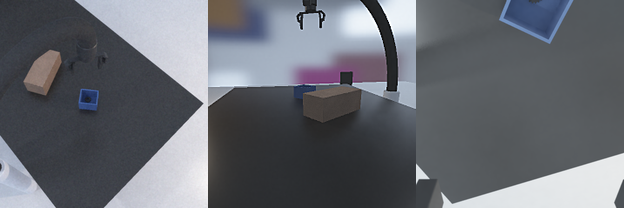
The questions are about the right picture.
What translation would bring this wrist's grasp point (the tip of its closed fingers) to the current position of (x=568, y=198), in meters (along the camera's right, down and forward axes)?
(0.332, 0.607, 1.487)

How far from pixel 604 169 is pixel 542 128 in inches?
43.34

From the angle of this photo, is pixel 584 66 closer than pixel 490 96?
Yes

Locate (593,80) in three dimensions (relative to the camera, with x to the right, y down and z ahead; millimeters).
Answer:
(153, -50, 485)

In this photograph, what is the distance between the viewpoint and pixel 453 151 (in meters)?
0.581

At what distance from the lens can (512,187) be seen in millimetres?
1551

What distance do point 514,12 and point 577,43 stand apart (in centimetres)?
13.4

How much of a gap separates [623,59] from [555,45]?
0.456 ft

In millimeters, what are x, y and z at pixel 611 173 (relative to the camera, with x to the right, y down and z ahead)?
(580, 443, 1489)

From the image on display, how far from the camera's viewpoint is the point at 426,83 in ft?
1.592

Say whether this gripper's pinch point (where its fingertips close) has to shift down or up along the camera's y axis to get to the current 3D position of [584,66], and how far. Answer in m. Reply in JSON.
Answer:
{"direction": "up", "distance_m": 0.121}

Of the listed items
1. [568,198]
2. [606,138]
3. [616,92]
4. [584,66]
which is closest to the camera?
[584,66]

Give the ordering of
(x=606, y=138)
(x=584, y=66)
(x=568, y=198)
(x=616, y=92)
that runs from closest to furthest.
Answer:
(x=584, y=66)
(x=616, y=92)
(x=606, y=138)
(x=568, y=198)

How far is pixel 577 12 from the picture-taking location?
41.8 centimetres

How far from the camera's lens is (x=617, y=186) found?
1552mm

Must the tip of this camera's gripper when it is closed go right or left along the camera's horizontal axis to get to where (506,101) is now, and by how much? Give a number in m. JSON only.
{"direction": "left", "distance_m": 0.035}

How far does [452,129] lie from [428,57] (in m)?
0.180

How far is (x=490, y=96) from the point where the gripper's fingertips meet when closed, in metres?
0.393

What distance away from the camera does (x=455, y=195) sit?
2.179 ft

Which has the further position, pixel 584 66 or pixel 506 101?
pixel 506 101

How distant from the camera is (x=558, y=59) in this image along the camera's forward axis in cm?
46.2

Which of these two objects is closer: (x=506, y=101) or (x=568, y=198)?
(x=506, y=101)

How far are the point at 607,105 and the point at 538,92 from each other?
0.513 feet

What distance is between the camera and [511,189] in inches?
61.45

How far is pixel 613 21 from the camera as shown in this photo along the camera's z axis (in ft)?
1.400

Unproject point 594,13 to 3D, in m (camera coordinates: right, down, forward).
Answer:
(0.135, -0.162, 0.420)

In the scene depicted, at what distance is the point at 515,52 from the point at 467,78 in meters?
0.113
